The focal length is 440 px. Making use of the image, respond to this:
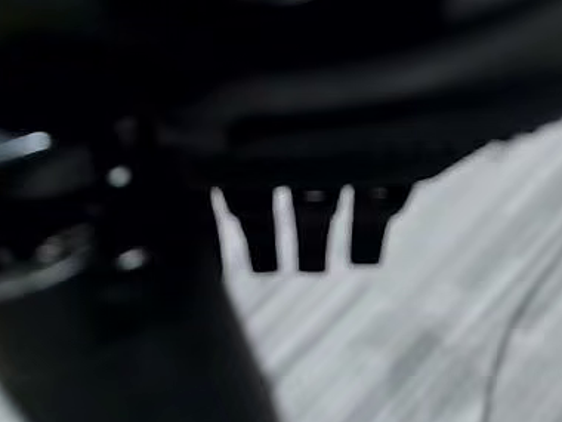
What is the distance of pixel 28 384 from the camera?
0.254 ft

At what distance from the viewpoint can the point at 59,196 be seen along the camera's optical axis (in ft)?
0.223

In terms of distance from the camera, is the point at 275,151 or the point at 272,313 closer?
the point at 275,151

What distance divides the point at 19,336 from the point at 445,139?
2.71 inches

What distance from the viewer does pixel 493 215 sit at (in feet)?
2.352

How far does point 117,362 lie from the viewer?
77mm

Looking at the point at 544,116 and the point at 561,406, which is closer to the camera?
the point at 544,116

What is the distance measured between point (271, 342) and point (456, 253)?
0.322m

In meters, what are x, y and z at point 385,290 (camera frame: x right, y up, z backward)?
(0.161, -0.123, -0.673)

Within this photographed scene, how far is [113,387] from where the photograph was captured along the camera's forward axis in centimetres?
9.0

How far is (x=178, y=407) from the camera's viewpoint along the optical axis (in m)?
0.099

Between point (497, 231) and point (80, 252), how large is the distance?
739 millimetres

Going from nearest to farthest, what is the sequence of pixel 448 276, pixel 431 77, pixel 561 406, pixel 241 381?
pixel 431 77, pixel 241 381, pixel 561 406, pixel 448 276

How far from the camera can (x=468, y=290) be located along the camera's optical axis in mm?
658

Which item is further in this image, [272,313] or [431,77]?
[272,313]

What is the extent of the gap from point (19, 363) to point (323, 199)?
7.5cm

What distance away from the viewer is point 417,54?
54 millimetres

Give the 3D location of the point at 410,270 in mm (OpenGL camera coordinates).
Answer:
(203, -93, -685)

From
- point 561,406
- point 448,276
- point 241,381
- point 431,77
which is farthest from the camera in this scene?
point 448,276

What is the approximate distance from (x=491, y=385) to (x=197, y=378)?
0.614m

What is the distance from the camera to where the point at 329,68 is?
54 mm

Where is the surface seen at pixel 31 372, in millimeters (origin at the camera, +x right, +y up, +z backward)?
(-41, -27, -73)
